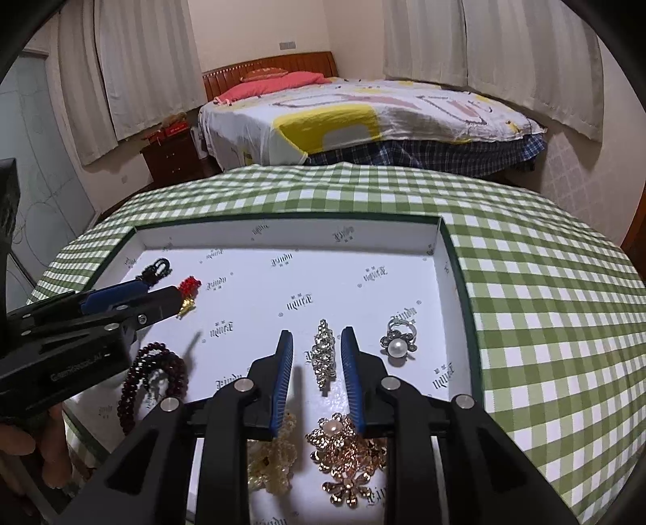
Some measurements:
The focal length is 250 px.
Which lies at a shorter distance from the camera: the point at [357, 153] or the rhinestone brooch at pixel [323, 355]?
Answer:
The rhinestone brooch at pixel [323, 355]
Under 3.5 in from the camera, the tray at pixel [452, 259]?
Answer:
No
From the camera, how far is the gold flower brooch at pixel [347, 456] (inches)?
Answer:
3.7 in
